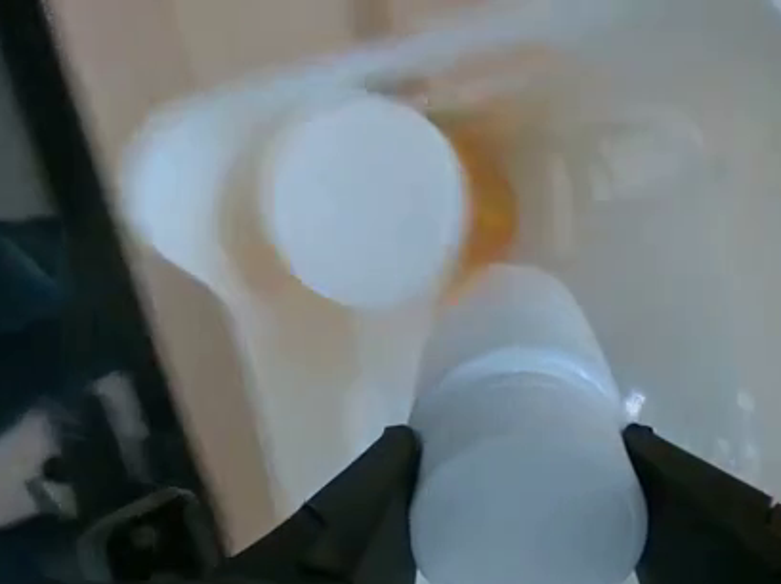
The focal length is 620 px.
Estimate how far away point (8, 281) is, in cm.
25.5
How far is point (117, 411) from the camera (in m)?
0.248
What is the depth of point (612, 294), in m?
0.191
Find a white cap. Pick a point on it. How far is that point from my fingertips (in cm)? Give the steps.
Where the fingertips would meet: at (526, 451), depth: about 10.9 cm
White cap: at (363, 182), depth: about 13.3 cm
Forward = object depth - fingertip depth = 13.3 - 10.9 = 2.4 cm
Right of the fingertips: about -3.3 cm
Down from the fingertips: about -5.4 cm
Straight-line distance = sqrt(forward^2 + right^2 + down^2) = sqrt(2.4^2 + (-3.3)^2 + (-5.4)^2) = 6.8 cm
